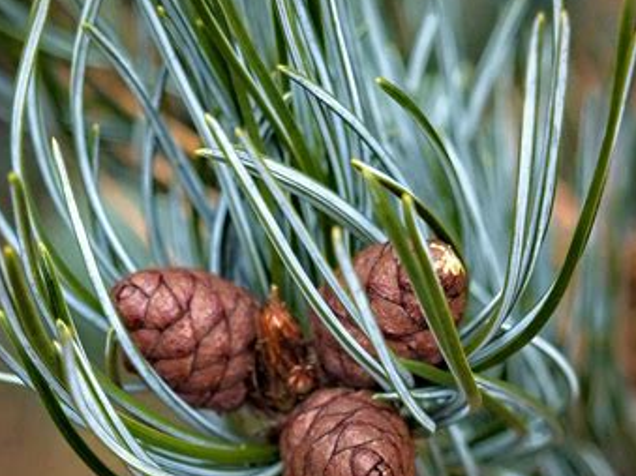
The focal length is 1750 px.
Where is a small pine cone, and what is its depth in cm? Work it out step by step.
Position in the image: (389, 312)
Endpoints: (321, 368), (454, 255)
Size in pixels = sqrt((454 - 321)^2 + (368 - 255)^2) = 175 px
Real size: about 2.1 cm
Distance from the camera = focal length * real size / size in pixels = 1750 * 2.1 / 175 = 21.0 cm
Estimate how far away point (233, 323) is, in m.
0.22
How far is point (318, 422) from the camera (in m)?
0.21
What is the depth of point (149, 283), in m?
0.22
